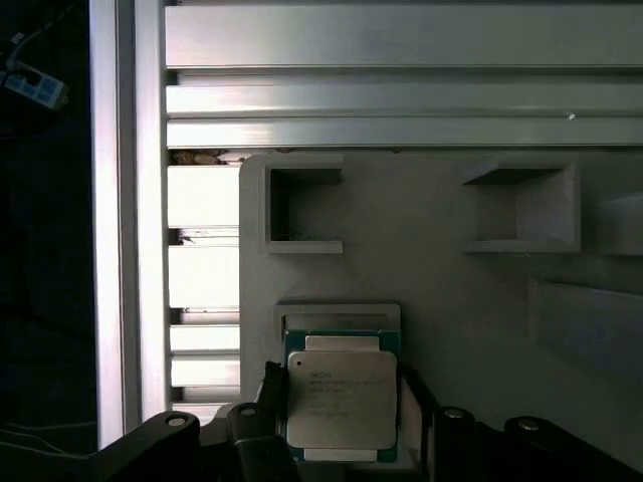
Compute the depth of the cpu in camera coordinates. A rough figure will do. Don't use digits. Not visible? Then just say skip. Fifteen centimetres.
What's the distance to the spot at pixel (493, 312) from the camera position? A rough figure will do. Don't use digits. Nineteen centimetres.
Does this frame include the grey tray? Reply YES or NO. YES.
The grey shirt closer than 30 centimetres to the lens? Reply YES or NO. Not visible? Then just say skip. skip
